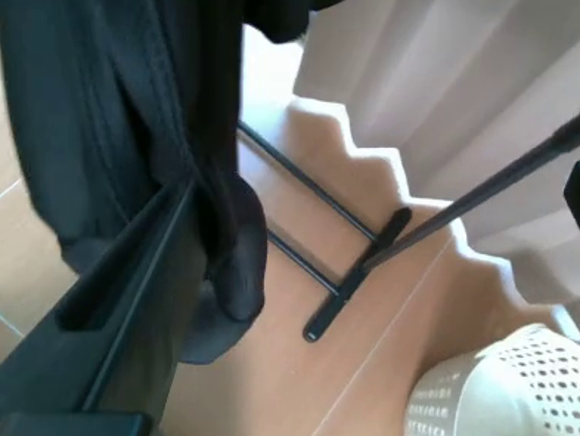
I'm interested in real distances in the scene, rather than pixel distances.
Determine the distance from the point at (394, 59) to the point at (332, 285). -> It's about 540 mm.
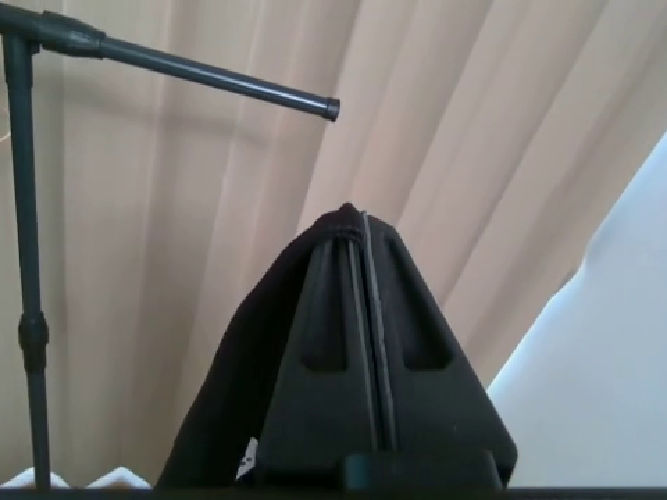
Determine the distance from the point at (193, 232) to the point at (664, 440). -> It's about 887 mm.
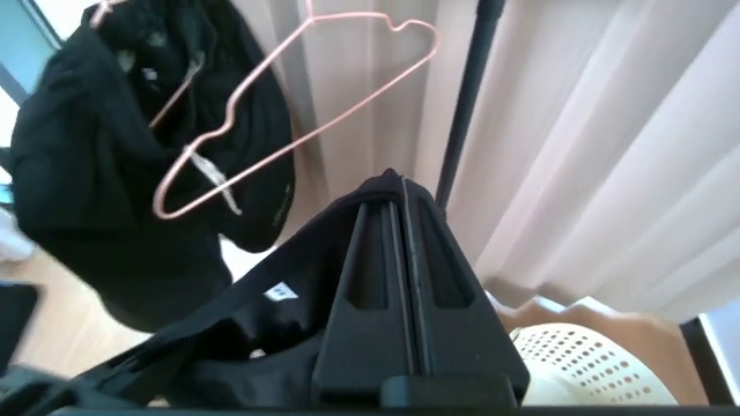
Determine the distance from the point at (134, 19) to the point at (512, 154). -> It's about 684 mm.
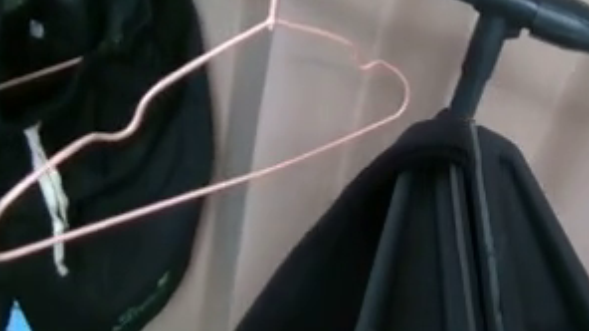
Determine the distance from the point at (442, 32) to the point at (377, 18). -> It's about 80 mm.
